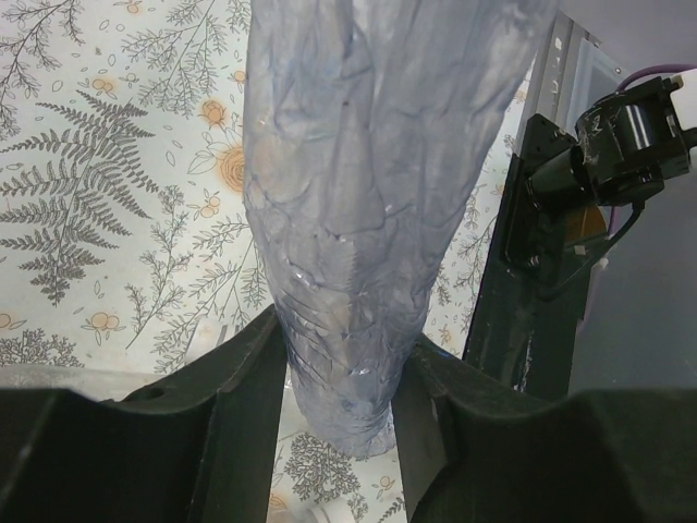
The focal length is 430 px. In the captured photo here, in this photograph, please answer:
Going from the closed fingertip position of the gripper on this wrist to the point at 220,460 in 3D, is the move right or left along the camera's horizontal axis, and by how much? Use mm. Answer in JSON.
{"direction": "left", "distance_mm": 18}

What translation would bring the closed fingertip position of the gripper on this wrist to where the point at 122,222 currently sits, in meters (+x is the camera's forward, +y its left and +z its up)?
(0.148, 0.151, 0.048)

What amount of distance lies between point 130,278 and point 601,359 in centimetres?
44.9

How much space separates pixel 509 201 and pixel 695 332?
0.976ft

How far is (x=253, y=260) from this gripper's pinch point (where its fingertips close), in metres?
0.189

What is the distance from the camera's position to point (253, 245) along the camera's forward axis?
0.329m

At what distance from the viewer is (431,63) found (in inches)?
2.54

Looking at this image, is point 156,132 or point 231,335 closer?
point 231,335

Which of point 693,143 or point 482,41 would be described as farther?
point 693,143

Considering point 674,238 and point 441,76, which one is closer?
point 441,76

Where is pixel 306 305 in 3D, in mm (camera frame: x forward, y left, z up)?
(97, 8, -9)

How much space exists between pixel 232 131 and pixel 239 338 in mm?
276

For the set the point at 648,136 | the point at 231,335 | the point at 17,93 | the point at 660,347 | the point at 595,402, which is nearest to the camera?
the point at 595,402

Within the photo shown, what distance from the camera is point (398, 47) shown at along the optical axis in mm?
63

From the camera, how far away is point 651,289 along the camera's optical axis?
498 millimetres

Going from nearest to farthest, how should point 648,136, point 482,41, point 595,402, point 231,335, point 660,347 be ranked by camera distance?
point 595,402 → point 482,41 → point 231,335 → point 648,136 → point 660,347

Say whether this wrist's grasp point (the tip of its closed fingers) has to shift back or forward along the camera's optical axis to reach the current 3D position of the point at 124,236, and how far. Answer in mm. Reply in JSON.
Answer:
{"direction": "forward", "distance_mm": 147}

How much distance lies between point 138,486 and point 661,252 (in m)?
0.637

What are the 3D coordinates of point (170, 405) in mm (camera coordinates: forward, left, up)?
(66, 26, -22)

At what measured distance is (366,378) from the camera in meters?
0.111

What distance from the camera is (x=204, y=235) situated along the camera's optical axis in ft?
1.038

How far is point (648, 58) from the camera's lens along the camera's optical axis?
57.8 cm

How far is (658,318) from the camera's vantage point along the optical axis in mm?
488

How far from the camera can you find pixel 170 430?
0.049 meters

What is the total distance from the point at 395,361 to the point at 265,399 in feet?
0.110

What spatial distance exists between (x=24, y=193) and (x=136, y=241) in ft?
0.248

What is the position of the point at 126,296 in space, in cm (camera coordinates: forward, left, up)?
(28.6, 14.4, -2.1)
